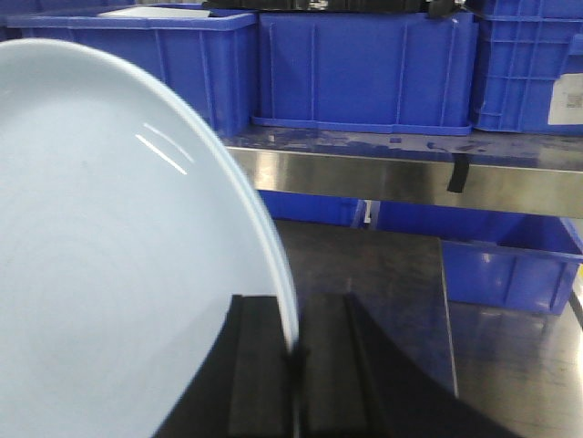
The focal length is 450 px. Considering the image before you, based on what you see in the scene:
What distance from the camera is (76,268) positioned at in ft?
0.57

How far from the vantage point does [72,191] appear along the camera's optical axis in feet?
0.55

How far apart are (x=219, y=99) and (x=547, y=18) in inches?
18.54

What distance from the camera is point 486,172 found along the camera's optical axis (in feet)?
1.78

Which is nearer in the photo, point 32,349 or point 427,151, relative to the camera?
point 32,349

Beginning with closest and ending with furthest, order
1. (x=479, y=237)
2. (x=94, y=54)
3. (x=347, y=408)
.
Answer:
(x=347, y=408)
(x=94, y=54)
(x=479, y=237)

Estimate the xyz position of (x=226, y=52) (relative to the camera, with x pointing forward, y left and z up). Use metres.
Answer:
(0.645, 0.093, 0.216)

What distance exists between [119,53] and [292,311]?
671 mm

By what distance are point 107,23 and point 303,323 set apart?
26.17 inches

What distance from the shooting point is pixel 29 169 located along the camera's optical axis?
0.17m

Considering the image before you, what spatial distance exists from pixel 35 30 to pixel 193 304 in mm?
708

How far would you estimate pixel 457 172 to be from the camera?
1.808ft

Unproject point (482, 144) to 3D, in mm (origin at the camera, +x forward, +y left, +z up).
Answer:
(647, -272, 85)

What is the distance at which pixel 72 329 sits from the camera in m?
0.18

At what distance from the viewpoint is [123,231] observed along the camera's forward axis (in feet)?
0.54

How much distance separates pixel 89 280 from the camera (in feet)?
0.56

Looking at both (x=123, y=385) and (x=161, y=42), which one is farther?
(x=161, y=42)

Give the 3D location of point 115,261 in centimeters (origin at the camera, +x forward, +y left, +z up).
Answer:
(16.7, 6.5, -2.1)

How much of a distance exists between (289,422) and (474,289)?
1127 millimetres

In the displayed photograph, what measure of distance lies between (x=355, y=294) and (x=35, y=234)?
0.36 metres

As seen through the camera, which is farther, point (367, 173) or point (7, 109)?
point (367, 173)

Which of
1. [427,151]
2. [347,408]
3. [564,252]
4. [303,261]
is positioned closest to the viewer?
[347,408]

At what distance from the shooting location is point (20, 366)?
0.17 meters
